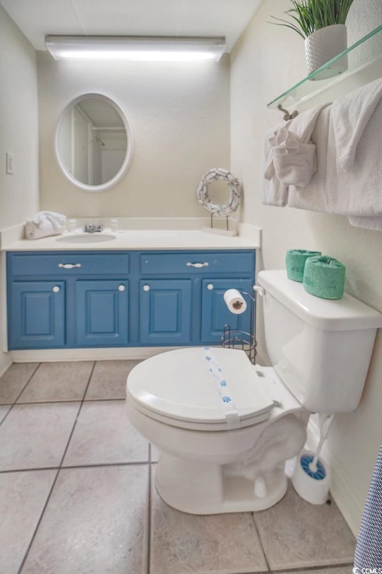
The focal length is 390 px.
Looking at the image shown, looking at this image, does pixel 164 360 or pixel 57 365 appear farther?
pixel 57 365

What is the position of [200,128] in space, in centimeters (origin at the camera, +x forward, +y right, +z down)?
(288, 7, -116)

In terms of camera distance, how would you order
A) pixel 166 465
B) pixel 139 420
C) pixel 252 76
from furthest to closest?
1. pixel 252 76
2. pixel 166 465
3. pixel 139 420

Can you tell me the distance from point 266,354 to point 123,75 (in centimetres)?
216

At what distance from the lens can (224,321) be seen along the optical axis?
2.40 m

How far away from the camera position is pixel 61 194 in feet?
9.39

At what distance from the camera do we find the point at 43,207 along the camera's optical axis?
287 centimetres

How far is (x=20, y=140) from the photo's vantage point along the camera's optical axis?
246 centimetres

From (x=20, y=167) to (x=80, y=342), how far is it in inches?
45.6

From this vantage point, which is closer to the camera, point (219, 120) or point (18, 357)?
point (18, 357)

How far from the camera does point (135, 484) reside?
4.60ft

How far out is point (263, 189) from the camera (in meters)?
1.61

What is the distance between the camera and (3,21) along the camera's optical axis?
85.4 inches

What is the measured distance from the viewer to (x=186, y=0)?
2.11 m

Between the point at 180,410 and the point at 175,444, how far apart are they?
4.3 inches

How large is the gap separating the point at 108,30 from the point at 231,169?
1.19m

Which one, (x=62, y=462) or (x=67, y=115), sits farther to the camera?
(x=67, y=115)

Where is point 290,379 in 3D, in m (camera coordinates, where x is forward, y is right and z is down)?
(1.27, 0.32, 0.30)

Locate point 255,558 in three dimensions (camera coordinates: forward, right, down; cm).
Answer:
(112, 18, 77)

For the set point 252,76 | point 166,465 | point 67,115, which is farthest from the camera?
point 67,115

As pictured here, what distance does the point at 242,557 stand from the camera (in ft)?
3.68

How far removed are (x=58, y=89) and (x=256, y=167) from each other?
1.56 metres

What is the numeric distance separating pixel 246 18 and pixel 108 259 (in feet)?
5.35
